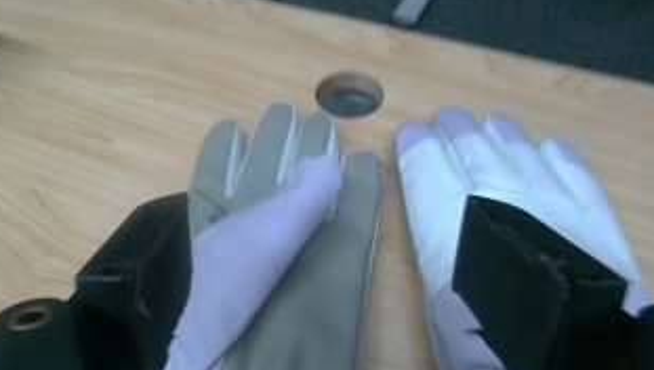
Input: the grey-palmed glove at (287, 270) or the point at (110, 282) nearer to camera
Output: the point at (110, 282)
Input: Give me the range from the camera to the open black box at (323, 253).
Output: I can't tell, because I don't see any open black box.
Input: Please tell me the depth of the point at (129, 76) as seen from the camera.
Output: It's 353 millimeters away.
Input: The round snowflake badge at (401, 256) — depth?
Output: I don't see a round snowflake badge.
